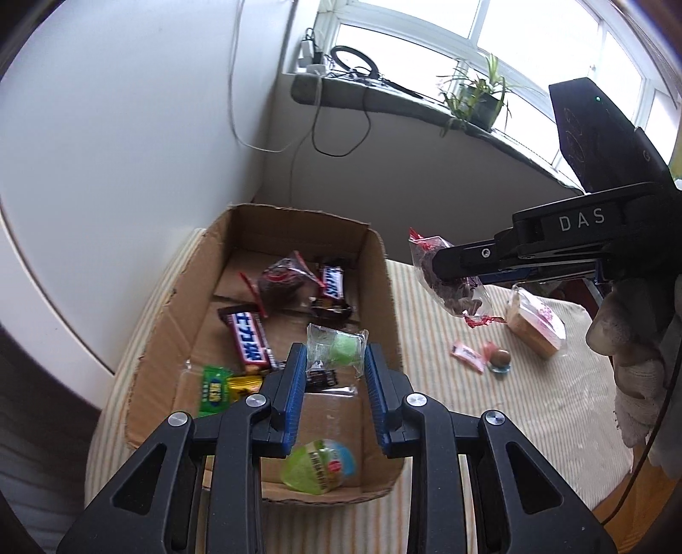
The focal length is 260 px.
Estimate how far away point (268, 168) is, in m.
0.620
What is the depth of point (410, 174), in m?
0.614
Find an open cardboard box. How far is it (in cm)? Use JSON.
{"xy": [380, 273], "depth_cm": 24.0}
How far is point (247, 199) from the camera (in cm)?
55.6
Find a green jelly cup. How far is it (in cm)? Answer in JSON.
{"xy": [320, 467], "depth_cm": 13.9}
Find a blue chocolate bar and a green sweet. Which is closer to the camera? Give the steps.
Blue chocolate bar: pixel (249, 337), depth: about 19.8 cm
Green sweet: pixel (341, 347), depth: about 11.7 cm
Comparison: 11.7 < 19.8
Answer: green sweet
